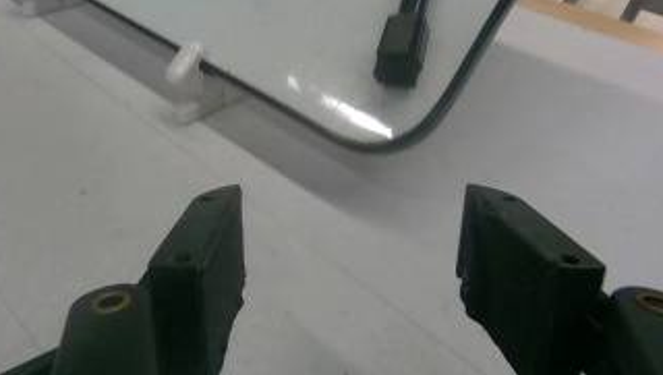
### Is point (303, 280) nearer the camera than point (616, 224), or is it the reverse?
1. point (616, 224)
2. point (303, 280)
2.

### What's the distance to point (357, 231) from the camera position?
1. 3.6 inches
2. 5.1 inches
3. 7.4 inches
3.

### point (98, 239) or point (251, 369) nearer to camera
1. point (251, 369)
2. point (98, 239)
1.

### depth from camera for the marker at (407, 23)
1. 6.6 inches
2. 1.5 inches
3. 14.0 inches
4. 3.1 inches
1.

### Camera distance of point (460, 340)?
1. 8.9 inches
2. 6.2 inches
2.

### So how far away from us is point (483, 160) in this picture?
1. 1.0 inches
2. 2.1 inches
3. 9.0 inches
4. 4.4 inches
3.

